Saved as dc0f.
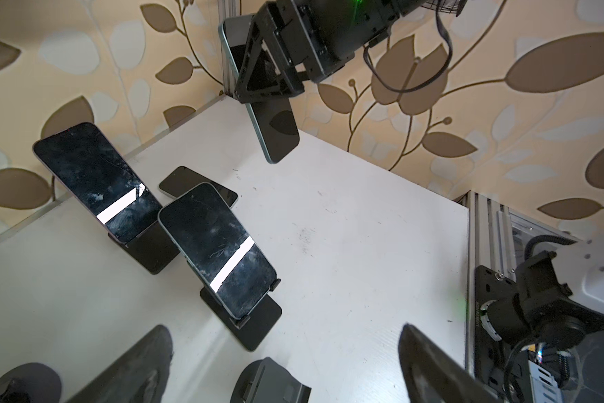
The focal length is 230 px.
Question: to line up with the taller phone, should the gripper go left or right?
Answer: left

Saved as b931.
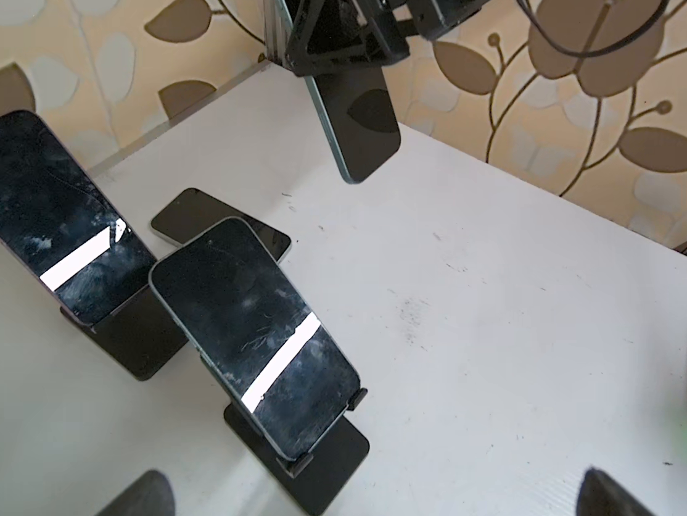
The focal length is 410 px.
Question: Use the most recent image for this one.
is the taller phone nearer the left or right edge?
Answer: left

